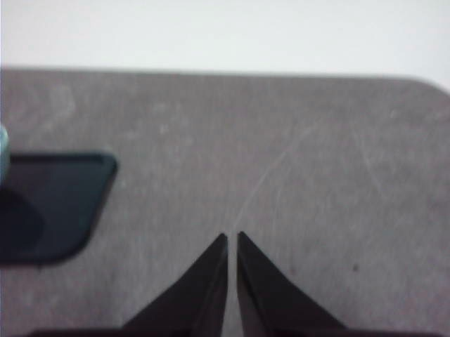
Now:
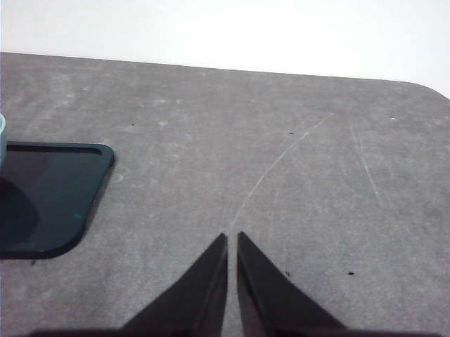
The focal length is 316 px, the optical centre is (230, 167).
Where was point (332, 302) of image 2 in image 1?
[337, 297]
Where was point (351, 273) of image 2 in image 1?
[356, 267]
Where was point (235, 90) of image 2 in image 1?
[234, 92]
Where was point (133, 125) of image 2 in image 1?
[134, 131]
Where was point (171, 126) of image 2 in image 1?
[171, 131]
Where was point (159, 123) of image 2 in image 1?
[160, 128]
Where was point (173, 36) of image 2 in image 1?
[170, 42]
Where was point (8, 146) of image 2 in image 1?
[12, 158]
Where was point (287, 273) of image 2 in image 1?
[292, 269]
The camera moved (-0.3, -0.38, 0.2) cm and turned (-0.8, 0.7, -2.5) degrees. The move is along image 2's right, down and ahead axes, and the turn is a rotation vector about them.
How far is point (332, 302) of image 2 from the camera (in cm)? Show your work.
Same point in image 1: (337, 297)
Lens distortion: small
Without the rotation = (337, 297) rotated by (0.8, -0.7, 2.5) degrees = (327, 296)
Disparity in y = 296 - 302 = -6 px, too small to triangulate
Depth by eye ≈ 23.6 cm
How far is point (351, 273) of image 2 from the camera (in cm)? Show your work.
Same point in image 1: (356, 267)
Lens distortion: small
Without the rotation = (356, 267) rotated by (0.8, -0.7, 2.5) degrees = (347, 267)
Disparity in y = 267 - 273 = -6 px, too small to triangulate
Depth by eye ≈ 26.1 cm
